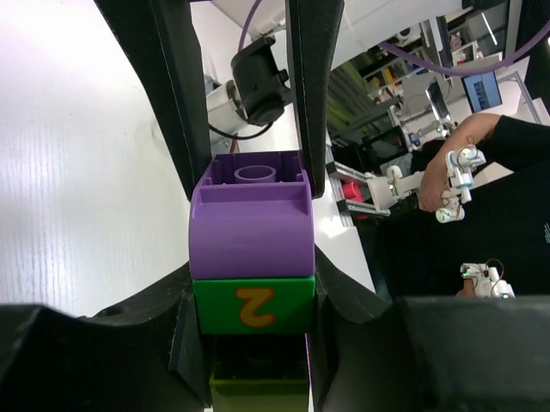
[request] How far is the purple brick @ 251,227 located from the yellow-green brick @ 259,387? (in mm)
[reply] about 52 millimeters
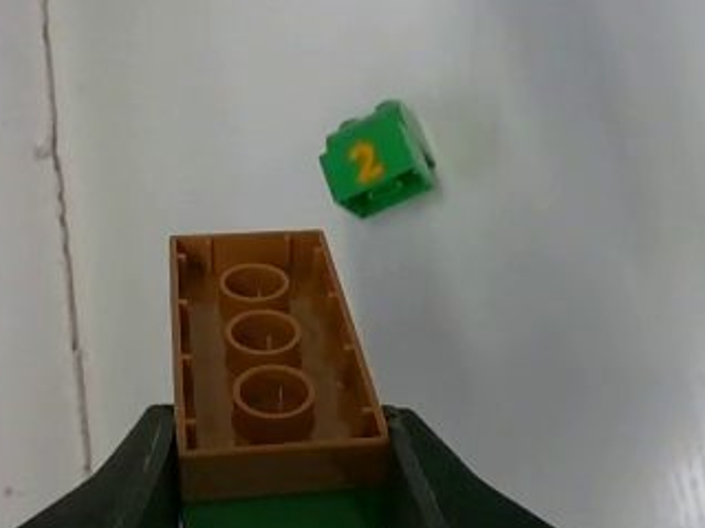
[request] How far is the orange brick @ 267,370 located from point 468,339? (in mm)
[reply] about 215 millimeters
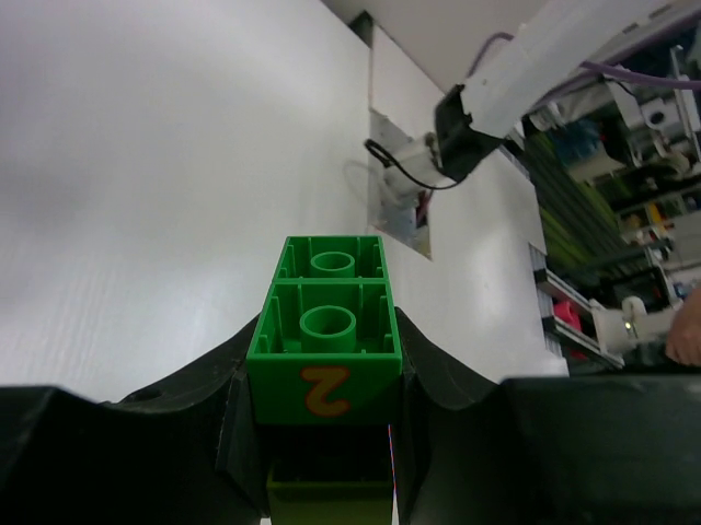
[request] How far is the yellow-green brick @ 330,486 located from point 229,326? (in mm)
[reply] about 275 millimeters
